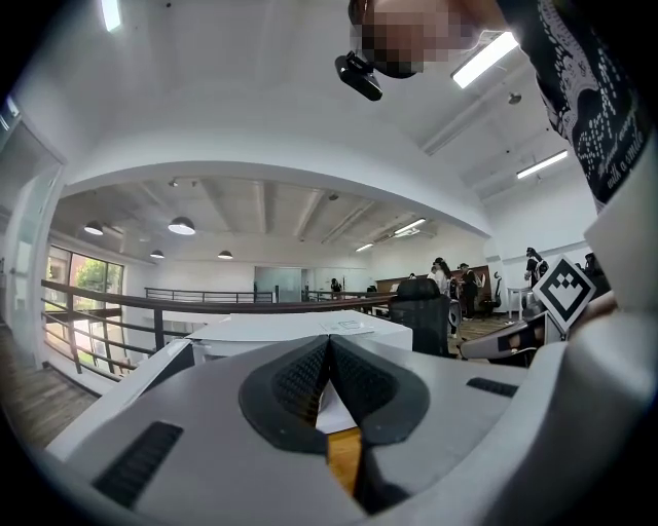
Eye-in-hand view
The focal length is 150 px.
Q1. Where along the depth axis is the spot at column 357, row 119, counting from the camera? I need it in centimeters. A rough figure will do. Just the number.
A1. 179

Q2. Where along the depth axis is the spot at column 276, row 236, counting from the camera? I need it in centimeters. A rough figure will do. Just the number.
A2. 554

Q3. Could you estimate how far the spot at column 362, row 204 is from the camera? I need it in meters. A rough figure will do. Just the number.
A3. 4.31

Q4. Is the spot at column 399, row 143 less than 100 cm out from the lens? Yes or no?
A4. No

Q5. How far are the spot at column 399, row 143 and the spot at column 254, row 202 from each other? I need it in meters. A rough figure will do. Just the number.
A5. 4.00

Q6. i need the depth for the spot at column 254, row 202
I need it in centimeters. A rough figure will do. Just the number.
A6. 421

